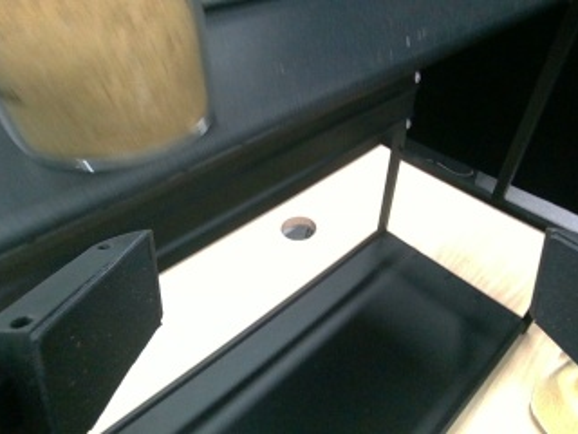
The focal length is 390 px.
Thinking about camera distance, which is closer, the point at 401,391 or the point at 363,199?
the point at 401,391

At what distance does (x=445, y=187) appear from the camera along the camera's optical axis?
0.56 meters

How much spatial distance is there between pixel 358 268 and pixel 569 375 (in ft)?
0.75

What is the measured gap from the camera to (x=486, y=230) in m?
0.50

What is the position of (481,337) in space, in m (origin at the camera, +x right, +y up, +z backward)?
(0.197, -0.123, -0.390)

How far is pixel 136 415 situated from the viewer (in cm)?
34.2

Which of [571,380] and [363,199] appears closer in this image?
[571,380]

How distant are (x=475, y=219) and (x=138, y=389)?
446 mm

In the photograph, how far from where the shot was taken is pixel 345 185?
57.2 centimetres

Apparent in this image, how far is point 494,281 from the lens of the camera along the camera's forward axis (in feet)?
1.46

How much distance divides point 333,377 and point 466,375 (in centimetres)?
12.7

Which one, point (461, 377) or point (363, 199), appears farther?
point (363, 199)

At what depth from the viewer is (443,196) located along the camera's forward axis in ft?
1.80

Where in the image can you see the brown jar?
(87,82)

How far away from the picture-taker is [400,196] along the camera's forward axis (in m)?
0.55

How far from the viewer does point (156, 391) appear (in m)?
0.36

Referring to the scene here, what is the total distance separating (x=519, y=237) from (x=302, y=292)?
0.30 metres

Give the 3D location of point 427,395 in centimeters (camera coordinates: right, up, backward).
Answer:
(12.6, -16.3, -35.1)
